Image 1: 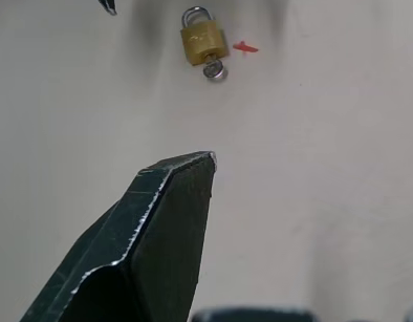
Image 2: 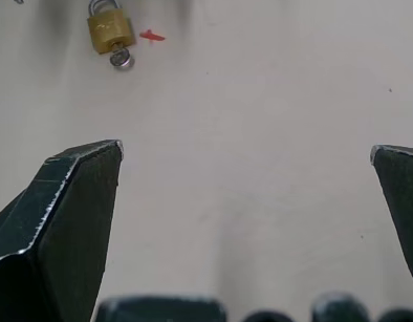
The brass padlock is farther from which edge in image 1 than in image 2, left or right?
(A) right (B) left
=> (B) left
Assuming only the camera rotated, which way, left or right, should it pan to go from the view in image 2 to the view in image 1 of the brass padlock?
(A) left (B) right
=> (A) left
